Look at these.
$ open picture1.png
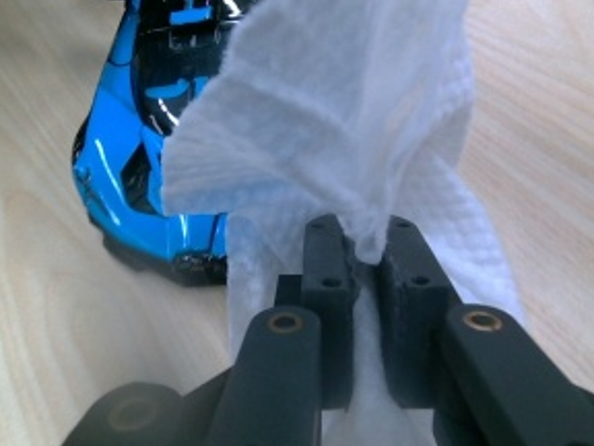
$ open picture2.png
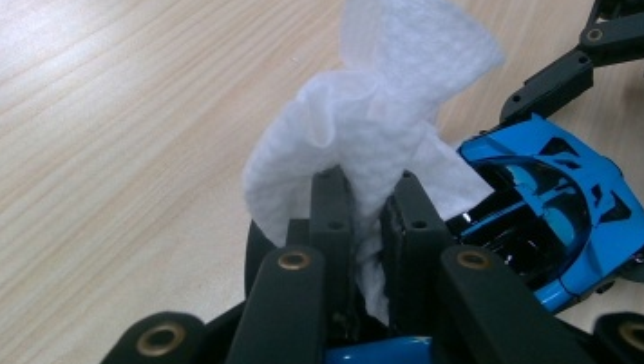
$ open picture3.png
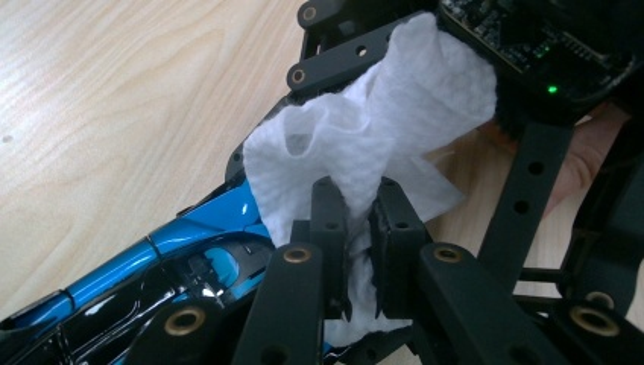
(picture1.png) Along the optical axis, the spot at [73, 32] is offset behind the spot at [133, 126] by 0.061 m.
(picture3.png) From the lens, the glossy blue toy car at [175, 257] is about 0.099 m away.
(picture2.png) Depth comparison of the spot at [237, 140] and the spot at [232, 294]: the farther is the spot at [237, 140].
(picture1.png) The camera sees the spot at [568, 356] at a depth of 0.098 m.
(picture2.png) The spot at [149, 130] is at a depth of 0.164 m.
